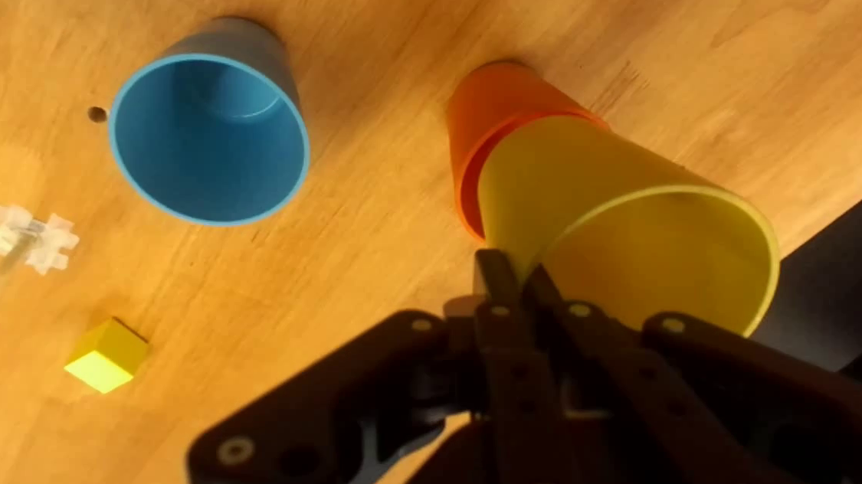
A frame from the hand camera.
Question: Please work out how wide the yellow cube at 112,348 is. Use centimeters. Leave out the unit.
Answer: 4.3

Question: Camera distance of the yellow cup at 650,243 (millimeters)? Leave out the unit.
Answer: 203

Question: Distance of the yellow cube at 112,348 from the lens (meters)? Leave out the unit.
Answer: 0.375

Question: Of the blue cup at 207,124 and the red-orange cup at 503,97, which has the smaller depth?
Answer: red-orange cup

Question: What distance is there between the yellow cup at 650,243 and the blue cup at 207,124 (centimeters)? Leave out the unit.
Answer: 22.0

